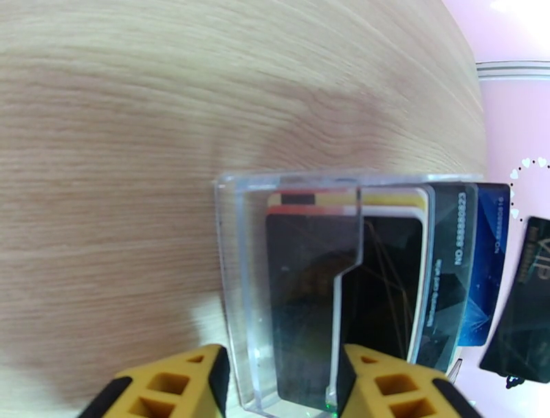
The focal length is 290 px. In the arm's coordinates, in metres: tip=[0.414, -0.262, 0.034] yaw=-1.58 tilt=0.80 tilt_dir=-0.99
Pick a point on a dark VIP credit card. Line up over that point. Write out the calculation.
Dark VIP credit card: pixel (455, 199)
Going straight down, the gripper lands at: (260, 343)
Error right in the image ≈ 0.049 m
Error up in the image ≈ 0.054 m
Image right, in the arm's axes = (cos(yaw), sin(yaw)) = (cos(-1.58), sin(-1.58)) = (-0.009, -1.000)
Image up, in the arm's axes = (-sin(yaw), cos(yaw)) = (1.000, -0.009)
Move = error right × image right + error up × image up = 0.049 × (-0.009, -1.000) + 0.054 × (1.000, -0.009) = (0.054, -0.049) m
Goal = tip + move = (0.414, -0.262) + (0.054, -0.049) = (0.468, -0.311) m
Distance to move = √(0.054² + (-0.049)²) = 0.073 m
Lined up to begin with (within 0.02 m)? 0.073 ≥ 0.02, so no
